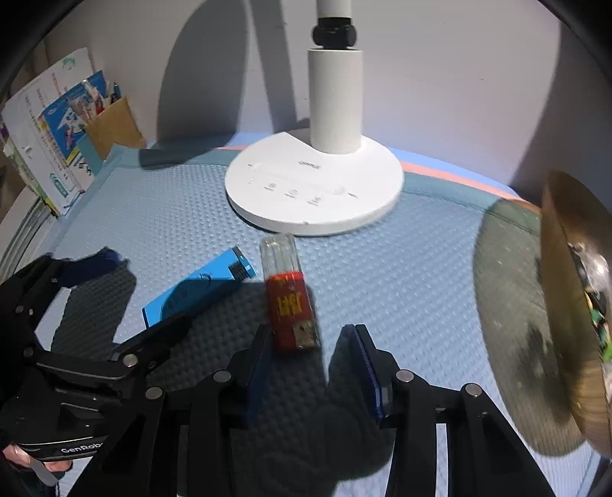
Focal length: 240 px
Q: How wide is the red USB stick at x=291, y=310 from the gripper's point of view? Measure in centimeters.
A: Approximately 2.3 cm.
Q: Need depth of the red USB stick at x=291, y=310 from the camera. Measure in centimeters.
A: The depth is 12.4 cm.
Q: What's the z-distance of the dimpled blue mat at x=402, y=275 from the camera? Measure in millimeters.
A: The dimpled blue mat at x=402, y=275 sits about 141 mm away.
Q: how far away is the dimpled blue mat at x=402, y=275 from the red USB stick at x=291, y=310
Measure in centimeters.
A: Approximately 7.3 cm.
